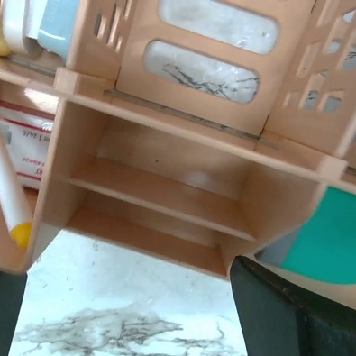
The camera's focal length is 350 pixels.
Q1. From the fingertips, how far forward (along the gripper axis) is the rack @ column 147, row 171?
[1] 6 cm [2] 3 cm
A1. [1]

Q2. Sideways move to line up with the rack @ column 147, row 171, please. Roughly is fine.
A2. Right by 1 cm

